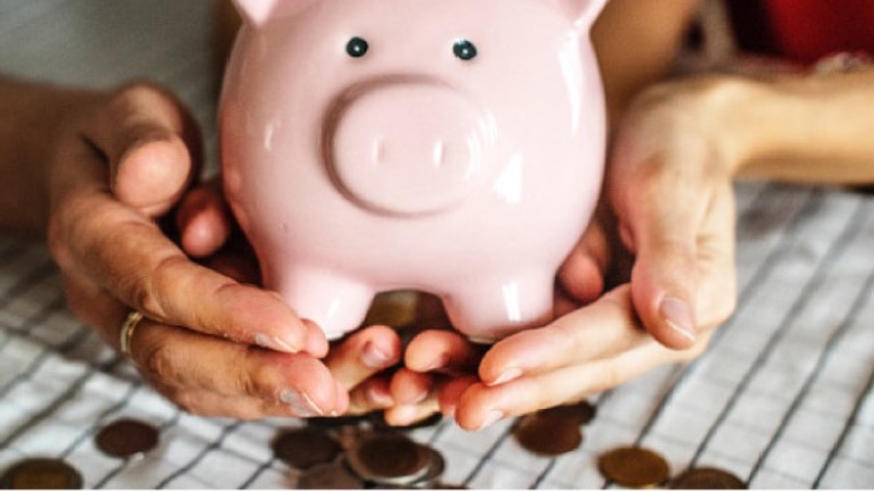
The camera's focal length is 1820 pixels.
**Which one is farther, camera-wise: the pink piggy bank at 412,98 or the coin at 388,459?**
coin

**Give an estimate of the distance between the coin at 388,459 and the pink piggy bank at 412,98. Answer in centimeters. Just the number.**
13.1

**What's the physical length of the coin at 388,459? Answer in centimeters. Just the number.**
2.5

